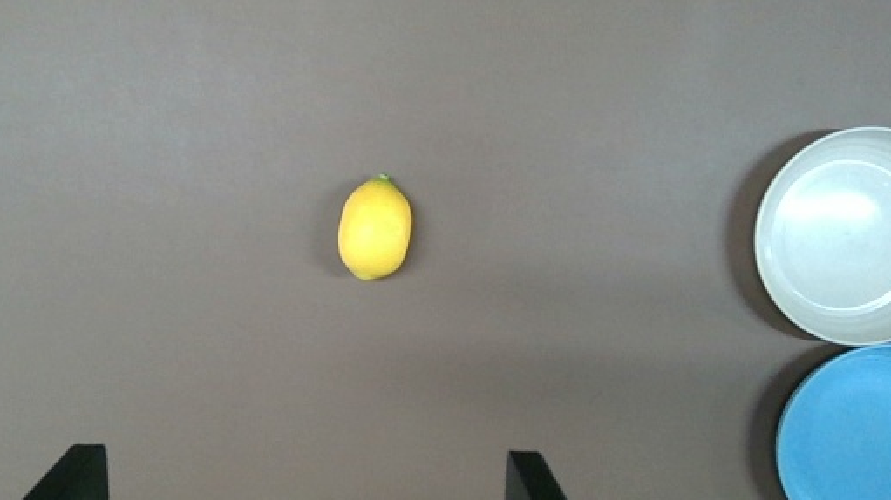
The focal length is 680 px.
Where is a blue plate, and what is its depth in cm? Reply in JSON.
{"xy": [839, 448], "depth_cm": 63.4}
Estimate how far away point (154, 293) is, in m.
0.633
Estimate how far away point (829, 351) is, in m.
0.635
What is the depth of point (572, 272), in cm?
63.0
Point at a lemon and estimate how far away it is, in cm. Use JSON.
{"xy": [374, 234], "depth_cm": 57.3}
